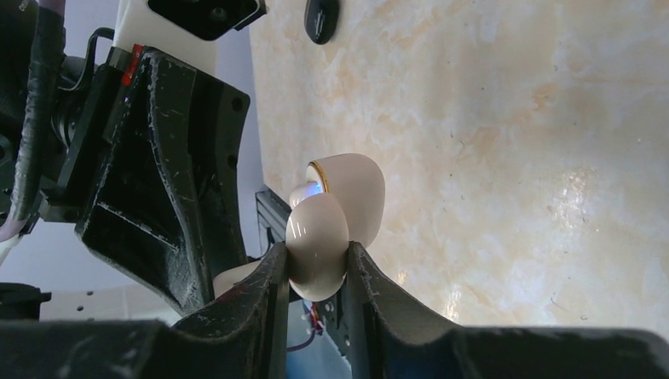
Operator: Determine the distance from point x=516, y=83 to point x=489, y=249. Give it in centimeters.
Robot: 11.0 cm.
Operator: What's the front-to-back distance from point x=151, y=215 to point x=489, y=249, relative to the camera, in centimeters?
Robot: 8.3 cm.
Operator: How far is point x=665, y=154 located from point x=151, y=215, in centimeters?
Robot: 22.9 cm.
